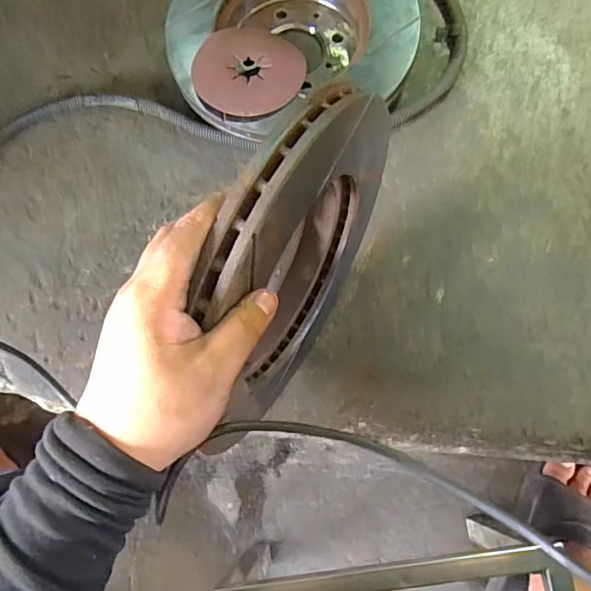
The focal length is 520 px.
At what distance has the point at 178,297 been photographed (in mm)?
235

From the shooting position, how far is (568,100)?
1.777 feet

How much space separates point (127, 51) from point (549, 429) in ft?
1.90

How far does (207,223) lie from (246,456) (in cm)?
50.2

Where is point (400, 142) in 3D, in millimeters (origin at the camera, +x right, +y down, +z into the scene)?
(106, -155, 534)

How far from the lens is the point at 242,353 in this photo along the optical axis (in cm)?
24.0

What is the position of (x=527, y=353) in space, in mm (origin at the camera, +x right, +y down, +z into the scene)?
(206, 52, 466)

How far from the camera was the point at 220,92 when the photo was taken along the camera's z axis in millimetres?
504

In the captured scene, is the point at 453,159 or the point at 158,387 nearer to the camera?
the point at 158,387

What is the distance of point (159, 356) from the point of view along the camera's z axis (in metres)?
0.22

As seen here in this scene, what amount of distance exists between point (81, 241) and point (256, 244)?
33.9 cm

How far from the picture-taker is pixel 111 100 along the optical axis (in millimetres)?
555

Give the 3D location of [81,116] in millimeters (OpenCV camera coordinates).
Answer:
(-228, -192, 561)

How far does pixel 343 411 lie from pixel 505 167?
0.29 meters

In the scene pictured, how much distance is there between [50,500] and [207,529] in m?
0.50

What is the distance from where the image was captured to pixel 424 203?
516 mm

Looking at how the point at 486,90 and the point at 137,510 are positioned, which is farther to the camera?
the point at 486,90

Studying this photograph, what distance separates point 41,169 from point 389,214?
0.36 meters

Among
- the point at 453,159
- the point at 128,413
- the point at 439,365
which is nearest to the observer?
the point at 128,413

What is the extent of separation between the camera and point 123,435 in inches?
8.62

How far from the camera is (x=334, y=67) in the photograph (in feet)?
1.83

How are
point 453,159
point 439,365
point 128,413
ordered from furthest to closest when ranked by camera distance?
point 453,159, point 439,365, point 128,413

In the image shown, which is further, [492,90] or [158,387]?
[492,90]
